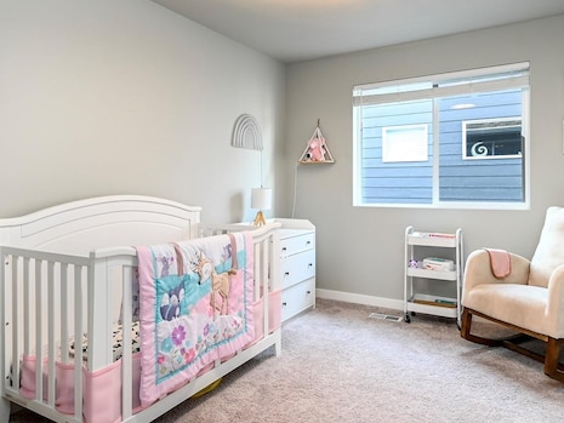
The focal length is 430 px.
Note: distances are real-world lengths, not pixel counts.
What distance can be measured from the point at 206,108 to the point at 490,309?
242 cm

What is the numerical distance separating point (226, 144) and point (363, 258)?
163 cm

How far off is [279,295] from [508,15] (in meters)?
2.58

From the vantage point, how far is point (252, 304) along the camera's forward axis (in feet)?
8.03

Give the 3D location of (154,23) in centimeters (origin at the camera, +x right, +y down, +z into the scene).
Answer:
(-84, -123, 282)

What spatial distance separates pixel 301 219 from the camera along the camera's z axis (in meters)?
4.01

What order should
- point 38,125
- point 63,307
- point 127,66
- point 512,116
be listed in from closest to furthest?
point 63,307 → point 38,125 → point 127,66 → point 512,116

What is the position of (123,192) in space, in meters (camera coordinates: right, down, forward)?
(-0.97, -0.12, 2.58)

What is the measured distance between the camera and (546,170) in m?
3.24

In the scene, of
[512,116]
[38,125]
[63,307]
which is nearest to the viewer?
[63,307]

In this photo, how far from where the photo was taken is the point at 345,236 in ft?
13.4

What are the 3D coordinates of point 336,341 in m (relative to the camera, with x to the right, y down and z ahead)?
(0.38, 0.92, 3.01)

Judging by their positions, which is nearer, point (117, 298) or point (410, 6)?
point (117, 298)

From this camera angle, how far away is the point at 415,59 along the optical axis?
3.71 meters

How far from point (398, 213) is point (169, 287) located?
2.56 meters

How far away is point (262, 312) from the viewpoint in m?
2.61

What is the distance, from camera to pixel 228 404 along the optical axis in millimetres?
2109

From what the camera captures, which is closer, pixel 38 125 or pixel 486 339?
pixel 38 125

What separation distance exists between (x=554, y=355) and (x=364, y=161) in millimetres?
2281

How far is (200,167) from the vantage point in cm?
322

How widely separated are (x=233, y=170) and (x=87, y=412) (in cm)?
236

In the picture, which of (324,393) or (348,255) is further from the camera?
(348,255)

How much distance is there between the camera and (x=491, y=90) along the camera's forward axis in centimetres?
346
